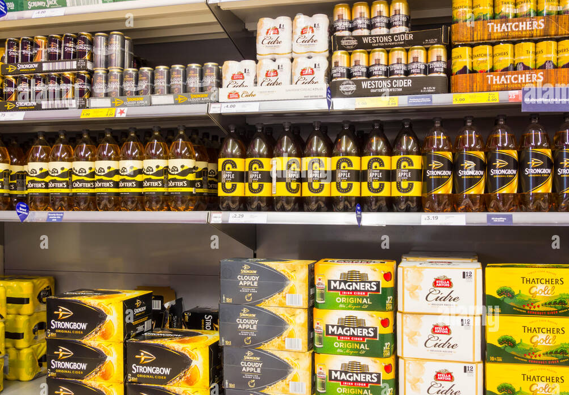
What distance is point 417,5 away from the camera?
86.8 inches

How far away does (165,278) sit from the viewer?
2.73m

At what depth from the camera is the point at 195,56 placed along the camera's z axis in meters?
2.72

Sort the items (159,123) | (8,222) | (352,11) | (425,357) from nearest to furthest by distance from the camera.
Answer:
(425,357) < (352,11) < (159,123) < (8,222)

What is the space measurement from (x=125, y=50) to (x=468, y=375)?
212cm

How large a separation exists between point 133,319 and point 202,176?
725mm

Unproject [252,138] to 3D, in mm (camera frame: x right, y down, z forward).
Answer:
(-157, -289, 2283)

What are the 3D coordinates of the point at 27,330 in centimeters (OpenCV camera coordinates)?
(-132, 68, 246)

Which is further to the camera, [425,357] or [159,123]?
[159,123]

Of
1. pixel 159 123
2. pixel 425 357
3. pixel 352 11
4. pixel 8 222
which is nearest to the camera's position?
pixel 425 357

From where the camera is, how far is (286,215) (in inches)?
77.1

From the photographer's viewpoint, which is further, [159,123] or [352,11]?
[159,123]

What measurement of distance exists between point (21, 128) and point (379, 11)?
2145 mm

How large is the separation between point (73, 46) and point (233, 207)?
3.80 ft

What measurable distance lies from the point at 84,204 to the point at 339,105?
4.31 ft

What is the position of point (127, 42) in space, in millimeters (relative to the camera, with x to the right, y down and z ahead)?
(-782, -771, 2354)

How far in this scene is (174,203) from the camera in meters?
2.19

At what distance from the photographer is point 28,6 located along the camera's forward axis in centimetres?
233

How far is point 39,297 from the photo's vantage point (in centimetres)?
258

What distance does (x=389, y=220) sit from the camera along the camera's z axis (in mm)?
1858

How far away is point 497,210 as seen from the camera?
187cm

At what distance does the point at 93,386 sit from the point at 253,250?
1005 millimetres
